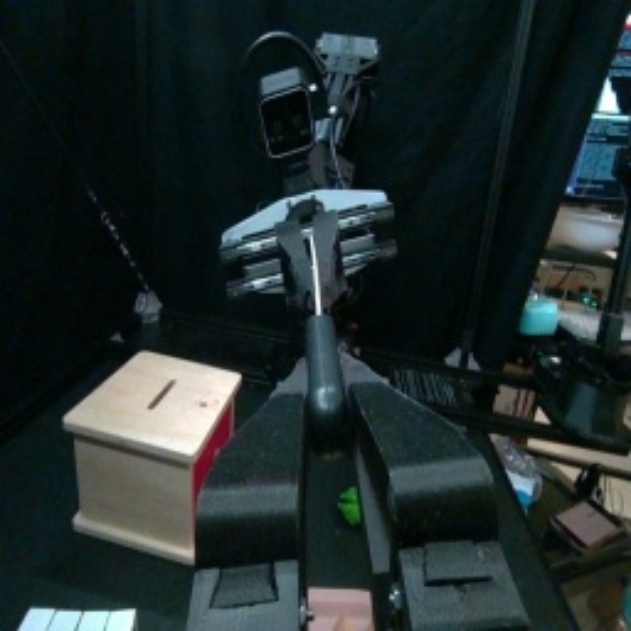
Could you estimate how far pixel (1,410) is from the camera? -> Pixel (1,410) has a depth from the camera of 0.529 meters.
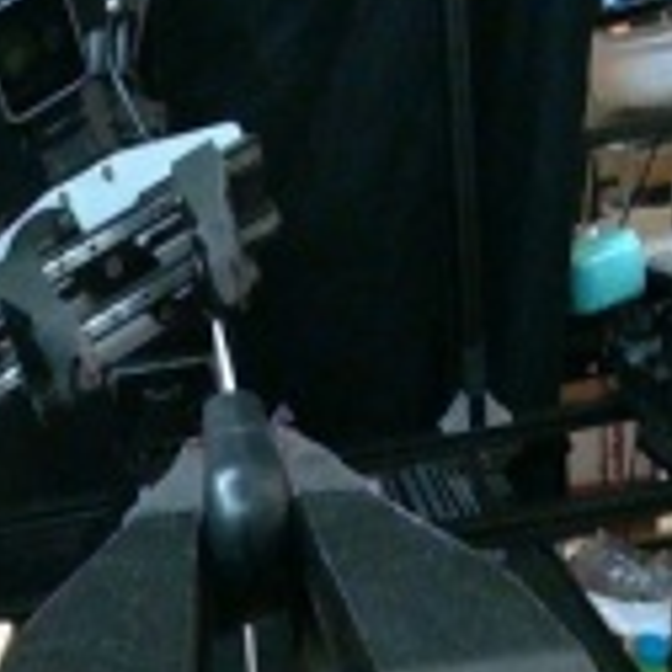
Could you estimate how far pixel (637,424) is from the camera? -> Pixel (637,424) has a depth from the camera of 0.837 meters.
